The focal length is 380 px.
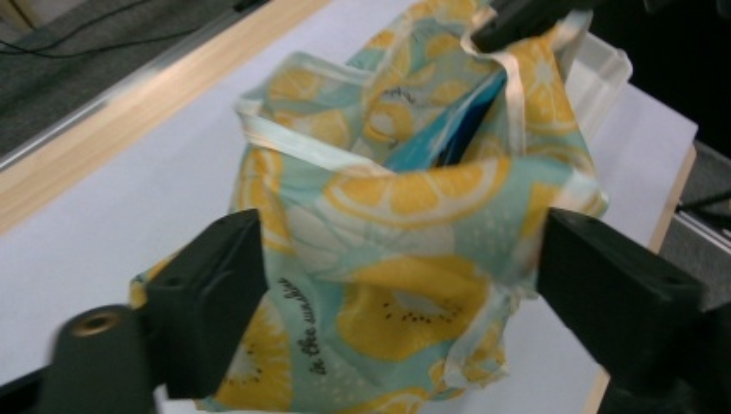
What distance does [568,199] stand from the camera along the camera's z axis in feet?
0.32

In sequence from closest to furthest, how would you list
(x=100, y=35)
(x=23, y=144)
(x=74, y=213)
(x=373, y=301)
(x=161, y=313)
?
1. (x=161, y=313)
2. (x=373, y=301)
3. (x=74, y=213)
4. (x=23, y=144)
5. (x=100, y=35)

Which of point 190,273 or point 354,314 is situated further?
point 354,314

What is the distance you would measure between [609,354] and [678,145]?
1.865 feet

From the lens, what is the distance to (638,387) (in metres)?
0.07

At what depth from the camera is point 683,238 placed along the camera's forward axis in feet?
4.24

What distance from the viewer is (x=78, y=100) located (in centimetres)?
113.1

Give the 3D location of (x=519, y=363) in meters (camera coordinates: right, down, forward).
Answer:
(0.144, 0.145, 0.347)

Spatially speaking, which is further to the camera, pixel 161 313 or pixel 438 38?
pixel 438 38

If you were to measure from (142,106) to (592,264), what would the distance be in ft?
1.52

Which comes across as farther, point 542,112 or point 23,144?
point 23,144

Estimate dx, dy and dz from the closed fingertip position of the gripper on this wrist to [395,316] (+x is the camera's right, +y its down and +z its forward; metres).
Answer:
(0.000, 0.029, 0.010)

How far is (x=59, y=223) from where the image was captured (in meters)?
0.34

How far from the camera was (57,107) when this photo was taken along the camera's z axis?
1.11 metres

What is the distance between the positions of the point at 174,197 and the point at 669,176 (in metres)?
0.58

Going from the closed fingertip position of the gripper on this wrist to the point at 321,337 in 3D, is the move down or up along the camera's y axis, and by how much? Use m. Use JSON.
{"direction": "down", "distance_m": 0.035}

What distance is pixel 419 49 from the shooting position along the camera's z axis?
193 millimetres

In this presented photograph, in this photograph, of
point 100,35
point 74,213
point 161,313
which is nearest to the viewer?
point 161,313

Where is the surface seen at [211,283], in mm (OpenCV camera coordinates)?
(-29, 14, 69)

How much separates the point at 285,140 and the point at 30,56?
5.037ft

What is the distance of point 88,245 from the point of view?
13.21 inches

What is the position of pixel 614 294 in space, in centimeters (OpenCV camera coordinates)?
(4.7, 1.7, 7.1)

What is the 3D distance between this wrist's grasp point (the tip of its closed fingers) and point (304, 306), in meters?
0.04

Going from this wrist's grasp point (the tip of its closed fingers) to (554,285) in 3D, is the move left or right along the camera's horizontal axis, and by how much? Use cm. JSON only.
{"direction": "right", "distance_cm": 3.6}

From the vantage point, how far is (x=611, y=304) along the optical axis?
72 mm

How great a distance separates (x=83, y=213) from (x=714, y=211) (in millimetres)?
1815

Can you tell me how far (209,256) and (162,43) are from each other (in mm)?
1475
